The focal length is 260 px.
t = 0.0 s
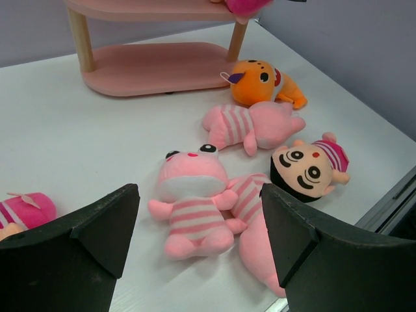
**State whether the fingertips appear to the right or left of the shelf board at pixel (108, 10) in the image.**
right

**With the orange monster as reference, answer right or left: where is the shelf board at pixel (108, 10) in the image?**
left

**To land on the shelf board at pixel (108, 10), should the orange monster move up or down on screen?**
up

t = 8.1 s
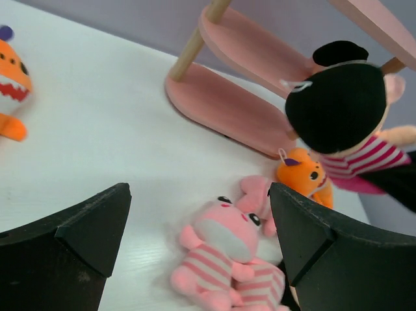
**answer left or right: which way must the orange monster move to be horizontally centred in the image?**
right

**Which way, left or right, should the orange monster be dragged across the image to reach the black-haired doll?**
right

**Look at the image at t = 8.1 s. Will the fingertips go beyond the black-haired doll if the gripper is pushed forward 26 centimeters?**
yes

